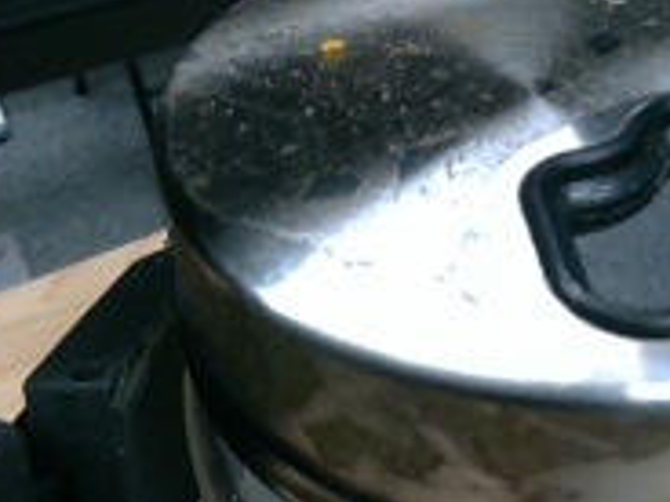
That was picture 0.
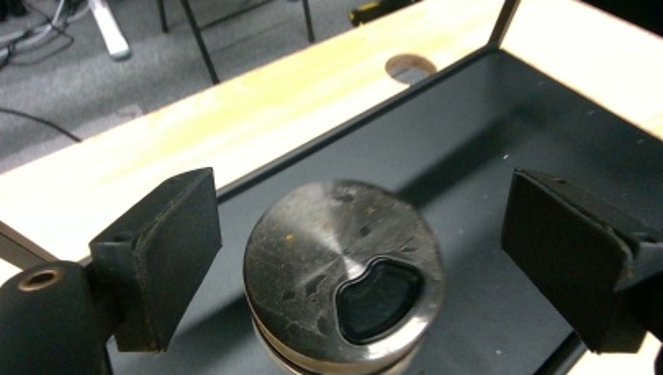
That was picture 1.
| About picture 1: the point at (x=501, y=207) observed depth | 24.1cm. |
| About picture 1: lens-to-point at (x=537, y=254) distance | 9.0cm. |
